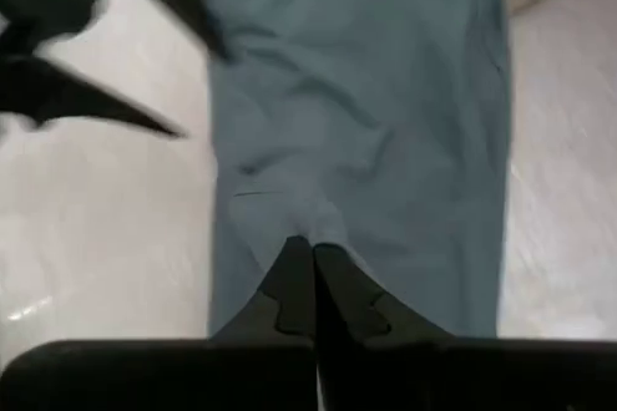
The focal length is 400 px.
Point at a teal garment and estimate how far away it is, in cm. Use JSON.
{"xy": [362, 97], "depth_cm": 33.8}
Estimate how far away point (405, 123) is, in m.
0.33
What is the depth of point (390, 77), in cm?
33.4
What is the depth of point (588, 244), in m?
0.33
